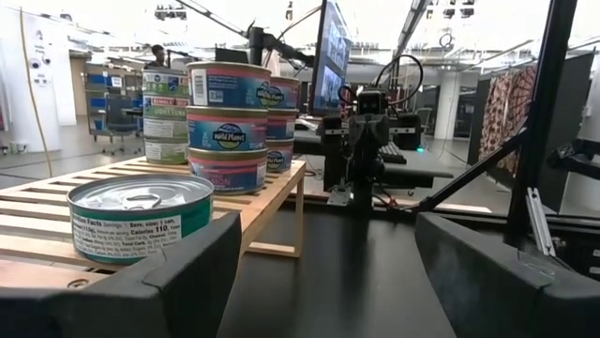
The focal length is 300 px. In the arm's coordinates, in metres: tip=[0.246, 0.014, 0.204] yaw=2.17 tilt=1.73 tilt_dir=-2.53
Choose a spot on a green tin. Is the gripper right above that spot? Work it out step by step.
Green tin: at (141, 215)
Going straight down, the gripper lands: below the picture
Gap right in the picture ≈ -0.098 m
Gap up in the picture ≈ 0.054 m
Picture right, in the arm's axes = (cos(yaw), sin(yaw)) = (cos(2.17), sin(2.17)) = (-0.564, 0.826)
Picture up, in the arm's axes = (-sin(yaw), cos(yaw)) = (-0.826, -0.564)
Move = gap right · picture right + gap up · picture up = -0.098 · (-0.564, 0.826) + 0.054 · (-0.826, -0.564) = (0.011, -0.111) m
Target = tip + move = (0.246, 0.014) + (0.011, -0.111) = (0.257, -0.097) m
Distance to move = √(0.011² + (-0.111)²) = 0.112 m
Lined up (within 0.02 m)? 0.112 ≥ 0.02, so no
